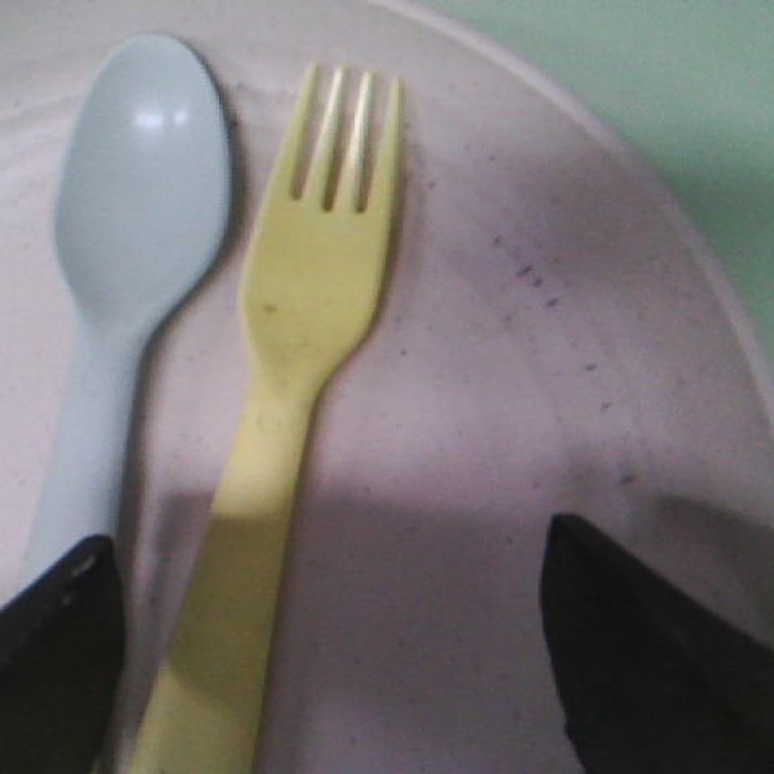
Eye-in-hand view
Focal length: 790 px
The gap between the jaw tips and the fork at (320, 242) is about 6.0 centimeters.
To be in line with the plate at (560, 358), the fingertips should slide 4.0 centimeters to the right.
Judging by the wrist camera, the tool tip reaches alignment with the plate at (560, 358) by moving up.
